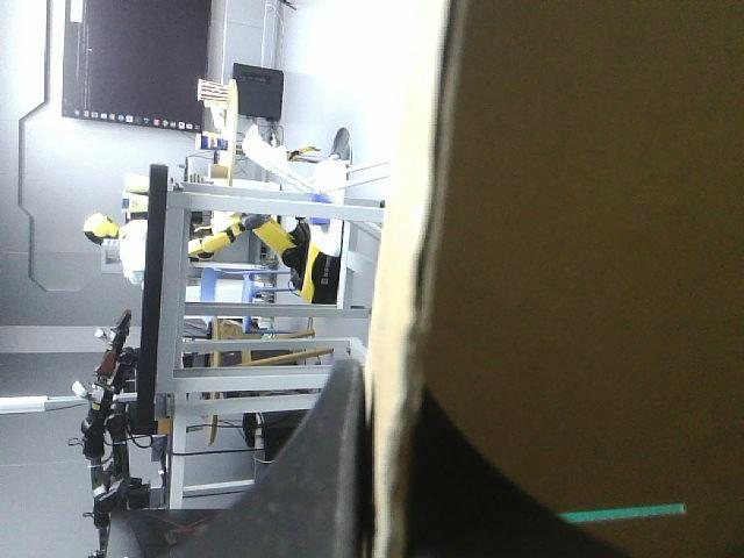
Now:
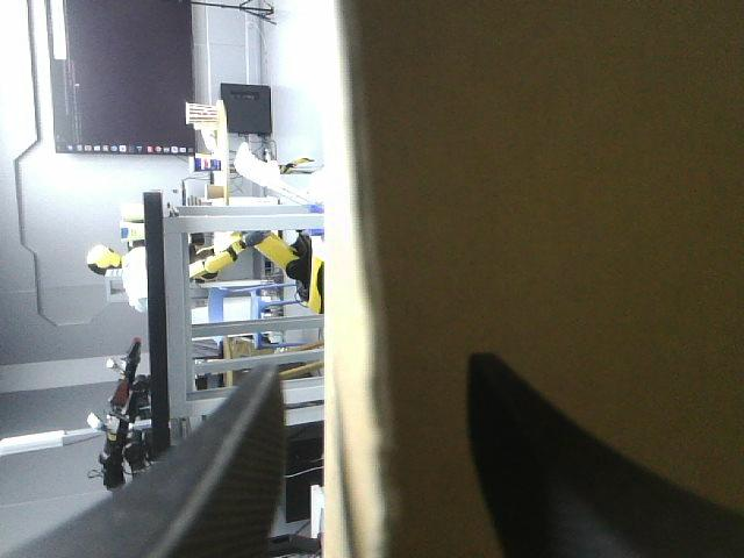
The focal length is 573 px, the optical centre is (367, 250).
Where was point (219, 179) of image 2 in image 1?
[224, 159]
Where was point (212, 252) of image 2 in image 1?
[209, 232]
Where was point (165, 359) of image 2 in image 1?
[156, 333]
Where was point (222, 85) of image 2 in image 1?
[235, 65]
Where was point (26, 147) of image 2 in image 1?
[32, 107]
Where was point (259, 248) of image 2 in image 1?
[258, 232]
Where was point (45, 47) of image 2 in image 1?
[62, 8]
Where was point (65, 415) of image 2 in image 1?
[49, 381]
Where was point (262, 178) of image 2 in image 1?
[268, 162]
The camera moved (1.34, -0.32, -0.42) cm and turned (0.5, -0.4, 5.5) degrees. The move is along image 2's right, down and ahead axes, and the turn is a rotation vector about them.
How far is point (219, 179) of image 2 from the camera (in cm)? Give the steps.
Match in image 1: (224, 159)
Lens distortion: small
With the camera's turn undone = (224, 159) rotated by (-0.5, 0.4, -5.5) degrees = (221, 178)
Shift in x = 221 - 219 = 2 px, too small to triangulate
Estimated depth ≈ 316.2 cm
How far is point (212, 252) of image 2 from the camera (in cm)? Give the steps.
Match in image 1: (209, 232)
Lens distortion: small
With the camera's turn undone = (209, 232) rotated by (-0.5, 0.4, -5.5) degrees = (213, 252)
Shift in x = 213 - 212 = 1 px, too small to triangulate
Estimated depth ≈ 339.0 cm
